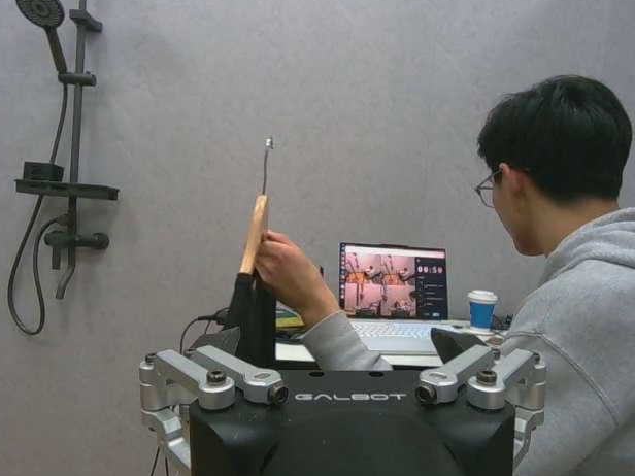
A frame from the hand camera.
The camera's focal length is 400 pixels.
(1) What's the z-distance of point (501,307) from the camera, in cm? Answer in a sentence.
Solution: In this image, the depth of point (501,307) is roughly 146 centimeters.
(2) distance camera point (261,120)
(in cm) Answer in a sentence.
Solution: From the viewpoint of this photo, point (261,120) is 139 centimeters away.
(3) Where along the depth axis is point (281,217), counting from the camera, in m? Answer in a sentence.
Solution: The range from the camera to point (281,217) is 1.41 meters.
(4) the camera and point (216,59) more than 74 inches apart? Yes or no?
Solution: No
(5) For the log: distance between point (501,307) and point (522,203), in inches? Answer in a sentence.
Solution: Point (522,203) lies at a distance from point (501,307) of about 38 inches.
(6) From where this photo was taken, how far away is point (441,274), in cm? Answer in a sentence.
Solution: Point (441,274) appears at a camera distance of 127 centimeters.
